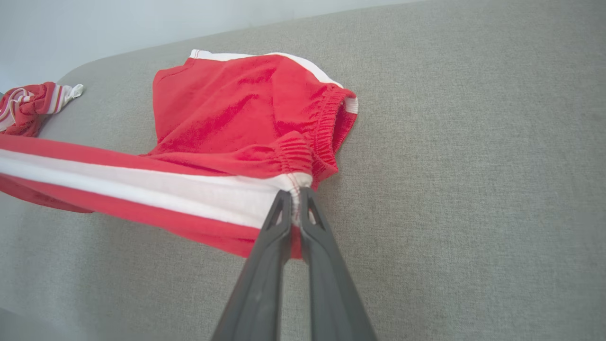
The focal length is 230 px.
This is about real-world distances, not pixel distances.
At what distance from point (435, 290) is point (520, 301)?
5.6cm

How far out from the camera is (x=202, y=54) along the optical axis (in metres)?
0.346

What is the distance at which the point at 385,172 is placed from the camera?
8.17 inches

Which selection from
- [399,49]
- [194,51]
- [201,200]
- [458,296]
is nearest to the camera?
[201,200]

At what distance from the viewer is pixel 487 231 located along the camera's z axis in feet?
0.570

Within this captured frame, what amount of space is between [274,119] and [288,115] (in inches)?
0.96

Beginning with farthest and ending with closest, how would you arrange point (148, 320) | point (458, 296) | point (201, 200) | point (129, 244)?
1. point (129, 244)
2. point (148, 320)
3. point (458, 296)
4. point (201, 200)

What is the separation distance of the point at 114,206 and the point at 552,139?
34.6cm

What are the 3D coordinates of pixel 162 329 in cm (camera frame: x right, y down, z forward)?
(-12.7, 12.7, 20.1)

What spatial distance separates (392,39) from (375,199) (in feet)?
0.714

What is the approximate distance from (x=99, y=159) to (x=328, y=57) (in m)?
0.261

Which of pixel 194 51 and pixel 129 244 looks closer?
pixel 129 244

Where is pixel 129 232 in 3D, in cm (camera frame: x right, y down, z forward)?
(-18.9, 4.9, 24.4)

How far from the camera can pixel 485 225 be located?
0.176 metres

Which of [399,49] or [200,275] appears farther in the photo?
[399,49]

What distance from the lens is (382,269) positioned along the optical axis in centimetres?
18.1

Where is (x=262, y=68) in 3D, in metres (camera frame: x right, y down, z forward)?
(-0.051, -0.145, 0.280)

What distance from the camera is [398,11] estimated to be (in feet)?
1.042

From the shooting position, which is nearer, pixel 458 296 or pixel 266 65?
pixel 458 296

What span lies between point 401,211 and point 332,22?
0.979 feet

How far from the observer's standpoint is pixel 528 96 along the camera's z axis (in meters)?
0.212

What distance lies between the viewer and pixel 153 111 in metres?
0.310

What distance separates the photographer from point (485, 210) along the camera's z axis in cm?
17.9
